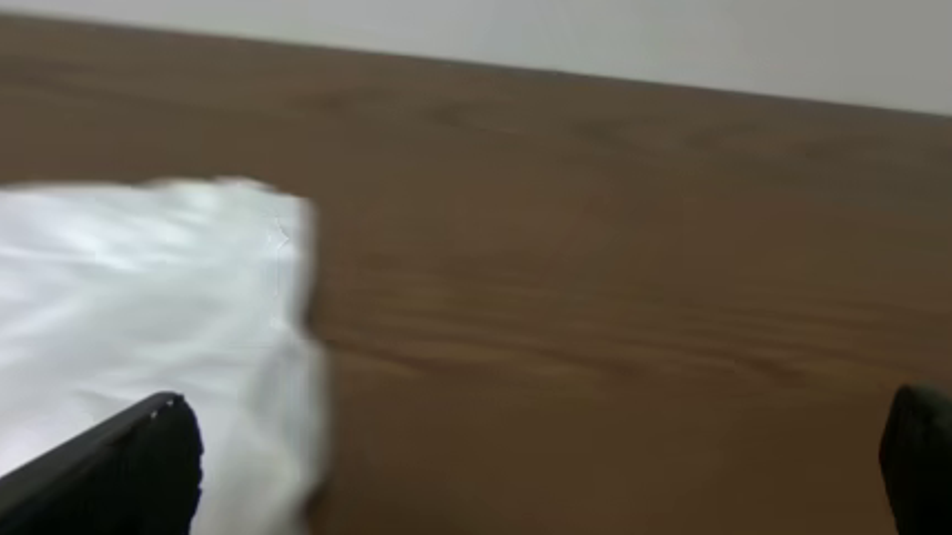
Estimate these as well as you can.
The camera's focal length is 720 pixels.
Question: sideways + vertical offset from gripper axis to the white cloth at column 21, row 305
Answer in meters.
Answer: Left by 0.184 m, down by 0.087 m.

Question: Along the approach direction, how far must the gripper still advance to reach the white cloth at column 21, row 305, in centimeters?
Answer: 14.1 cm.

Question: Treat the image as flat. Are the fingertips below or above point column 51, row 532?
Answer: Above.

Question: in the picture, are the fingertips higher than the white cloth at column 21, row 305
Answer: No.

